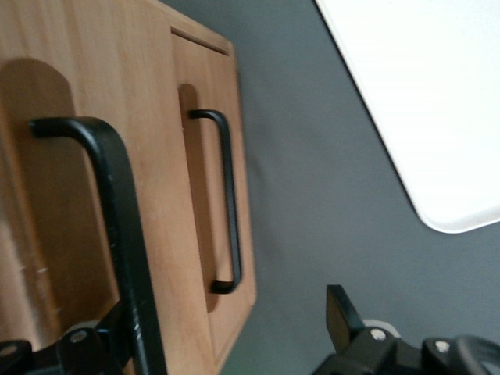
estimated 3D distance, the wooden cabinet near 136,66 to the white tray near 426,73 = 11.2 inches.
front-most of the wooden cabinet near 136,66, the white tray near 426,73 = The wooden cabinet.
